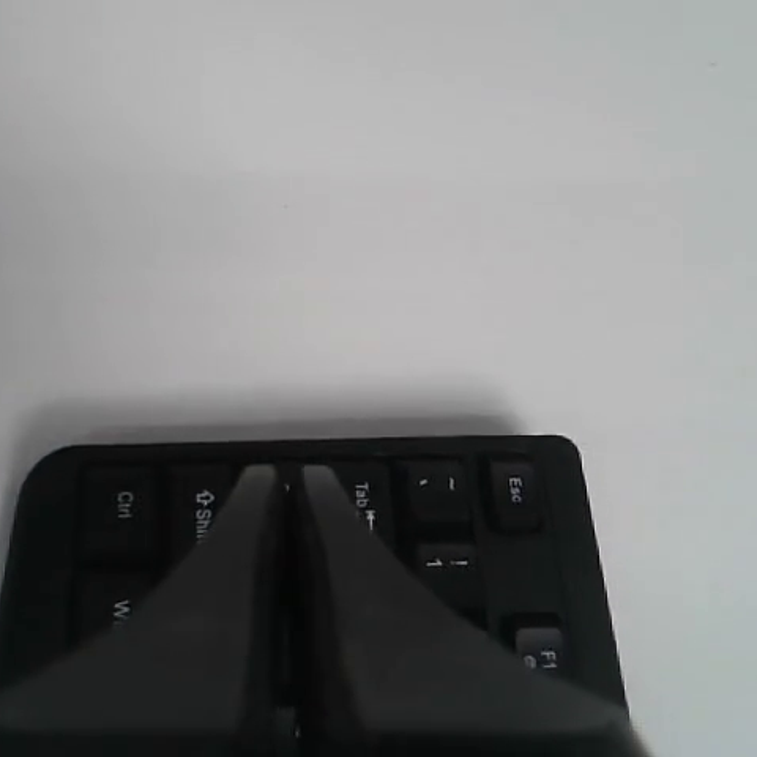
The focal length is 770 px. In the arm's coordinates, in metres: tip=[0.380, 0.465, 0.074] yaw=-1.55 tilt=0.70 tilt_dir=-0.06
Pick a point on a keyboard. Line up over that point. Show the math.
Keyboard: at (484, 516)
Going straight down, the gripper lands at: (253, 588)
Offset right in the image ≈ 0.054 m
Offset up in the image ≈ 0.016 m
Image right, in the arm's axes = (cos(yaw), sin(yaw)) = (cos(-1.55), sin(-1.55)) = (0.021, -1.000)
Image up, in the arm's axes = (-sin(yaw), cos(yaw)) = (1.000, 0.021)
Move = offset right × image right + offset up × image up = 0.054 × (0.021, -1.000) + 0.016 × (1.000, 0.021) = (0.017, -0.054) m
Goal = tip + move = (0.380, 0.465) + (0.017, -0.054) = (0.397, 0.411) m
Length of the move = √(0.017² + (-0.054)²) = 0.057 m
Lined up to begin with (within 0.02 m)? 0.057 ≥ 0.02, so no
